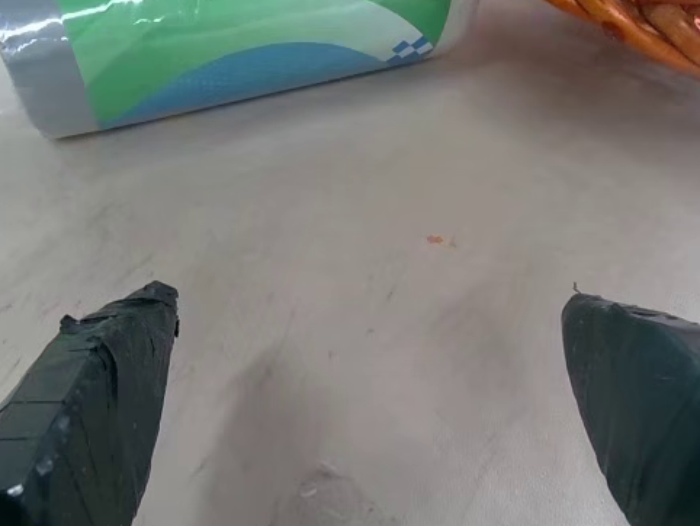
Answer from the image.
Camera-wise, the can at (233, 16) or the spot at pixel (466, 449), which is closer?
The spot at pixel (466, 449).
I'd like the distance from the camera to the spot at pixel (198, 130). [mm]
188 mm.
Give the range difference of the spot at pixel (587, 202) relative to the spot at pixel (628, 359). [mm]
84 mm.
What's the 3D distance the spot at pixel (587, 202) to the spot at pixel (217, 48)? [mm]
117 mm.
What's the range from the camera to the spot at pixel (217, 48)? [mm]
167 mm.
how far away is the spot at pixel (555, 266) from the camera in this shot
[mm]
152 mm.
